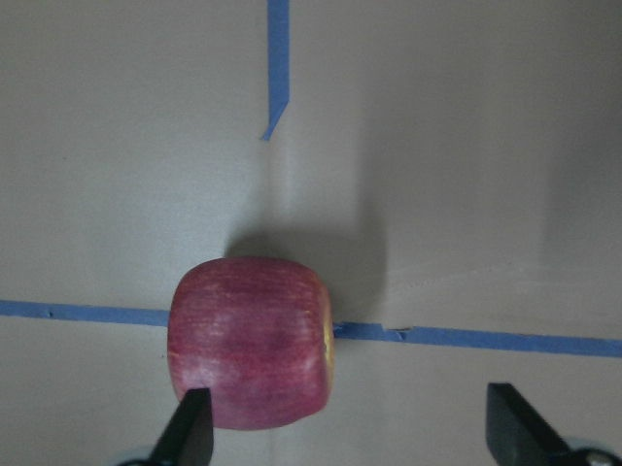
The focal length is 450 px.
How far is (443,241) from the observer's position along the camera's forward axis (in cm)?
22.1

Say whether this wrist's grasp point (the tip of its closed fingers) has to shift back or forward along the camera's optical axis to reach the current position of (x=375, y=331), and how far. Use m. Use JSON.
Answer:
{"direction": "forward", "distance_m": 0.078}

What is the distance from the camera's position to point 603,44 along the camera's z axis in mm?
190

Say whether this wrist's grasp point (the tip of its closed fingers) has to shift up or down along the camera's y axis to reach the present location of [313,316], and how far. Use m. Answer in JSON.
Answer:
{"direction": "up", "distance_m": 0.024}

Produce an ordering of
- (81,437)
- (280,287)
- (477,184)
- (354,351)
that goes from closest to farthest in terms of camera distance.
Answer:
(280,287) → (477,184) → (354,351) → (81,437)

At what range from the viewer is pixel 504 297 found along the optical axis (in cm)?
22.4

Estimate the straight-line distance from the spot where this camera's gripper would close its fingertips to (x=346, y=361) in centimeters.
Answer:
8.6

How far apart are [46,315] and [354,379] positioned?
18.2 centimetres

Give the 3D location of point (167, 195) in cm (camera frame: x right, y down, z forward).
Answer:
(-7.5, -1.9, 23.4)

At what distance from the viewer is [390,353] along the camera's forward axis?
24.0 cm

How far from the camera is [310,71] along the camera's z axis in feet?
0.685

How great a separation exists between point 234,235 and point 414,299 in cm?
9.8

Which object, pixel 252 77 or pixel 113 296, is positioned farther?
pixel 113 296

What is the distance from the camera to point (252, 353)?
0.568ft

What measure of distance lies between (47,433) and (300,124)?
10.05 inches

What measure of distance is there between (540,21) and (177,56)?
0.536 ft

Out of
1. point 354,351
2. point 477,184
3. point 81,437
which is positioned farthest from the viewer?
point 81,437

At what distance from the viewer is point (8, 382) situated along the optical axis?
0.281m

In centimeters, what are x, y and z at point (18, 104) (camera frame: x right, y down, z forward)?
(-15.2, -6.7, 23.2)

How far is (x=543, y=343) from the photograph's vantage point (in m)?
0.227

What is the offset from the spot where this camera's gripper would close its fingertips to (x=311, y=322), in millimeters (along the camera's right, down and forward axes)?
(-12, -22, 17)

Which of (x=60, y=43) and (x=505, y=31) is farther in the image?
(x=60, y=43)

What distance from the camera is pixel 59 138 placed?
0.767 feet

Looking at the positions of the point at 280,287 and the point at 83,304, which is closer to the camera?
the point at 280,287

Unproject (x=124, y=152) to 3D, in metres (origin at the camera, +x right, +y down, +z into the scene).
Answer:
(-0.096, -0.041, 0.231)

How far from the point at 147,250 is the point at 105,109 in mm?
75

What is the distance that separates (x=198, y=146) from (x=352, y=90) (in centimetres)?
8.0
